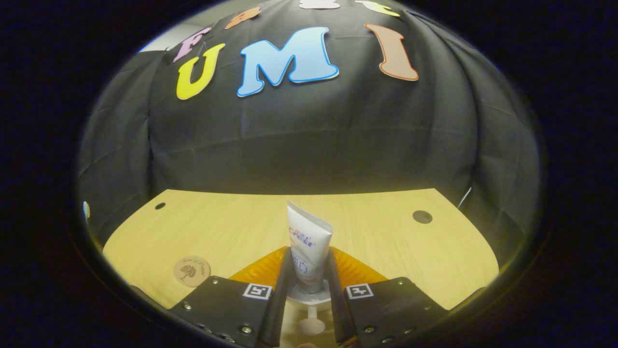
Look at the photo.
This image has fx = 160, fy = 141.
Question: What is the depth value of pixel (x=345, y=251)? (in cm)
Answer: Its depth is about 25.5 centimetres.

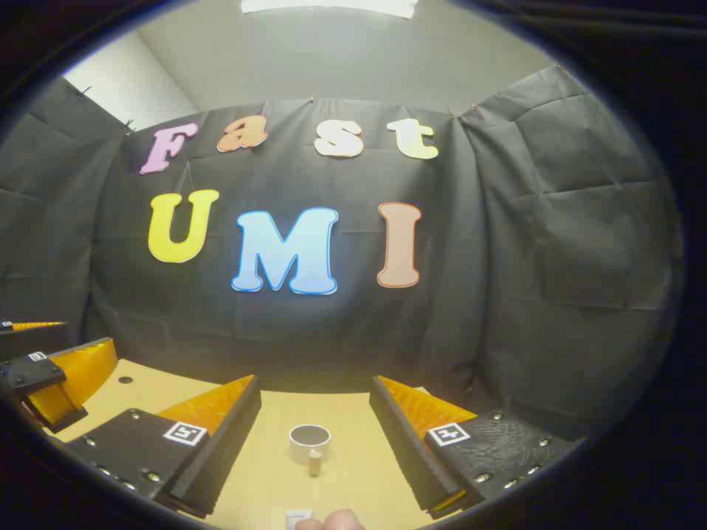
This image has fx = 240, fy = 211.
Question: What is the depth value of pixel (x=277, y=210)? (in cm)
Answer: Its depth is about 77.4 centimetres.

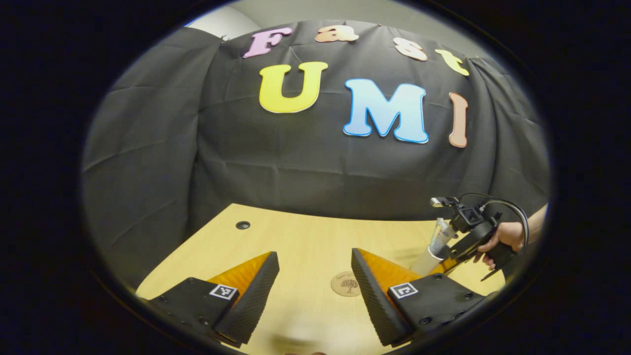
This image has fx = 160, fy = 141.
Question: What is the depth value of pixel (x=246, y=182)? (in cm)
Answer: Its depth is about 80.2 centimetres.

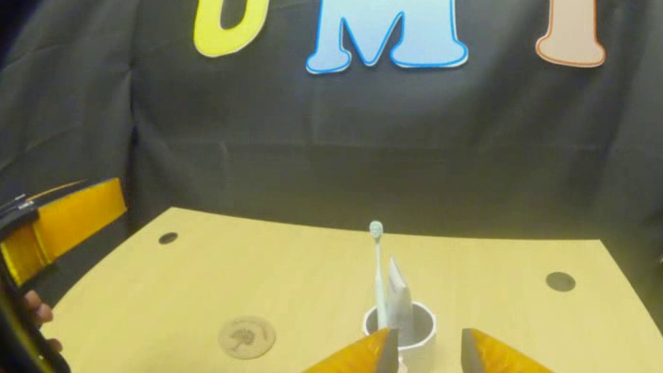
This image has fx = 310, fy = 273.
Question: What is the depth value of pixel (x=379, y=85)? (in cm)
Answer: Its depth is about 58.2 centimetres.

